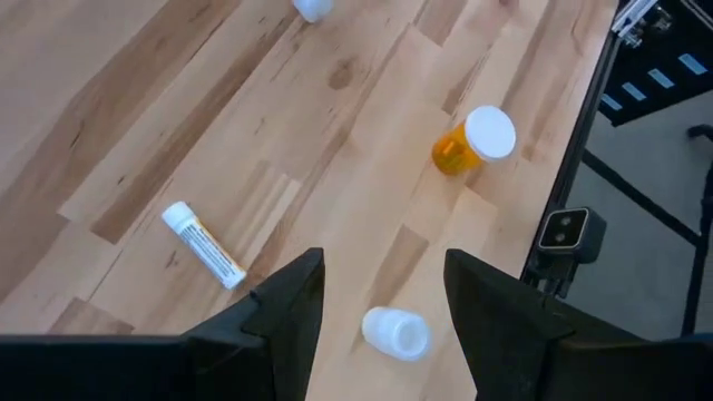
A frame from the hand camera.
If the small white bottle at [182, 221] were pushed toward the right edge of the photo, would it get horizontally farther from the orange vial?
no
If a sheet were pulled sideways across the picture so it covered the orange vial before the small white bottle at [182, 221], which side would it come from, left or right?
right
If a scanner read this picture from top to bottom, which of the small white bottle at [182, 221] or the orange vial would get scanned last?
the small white bottle
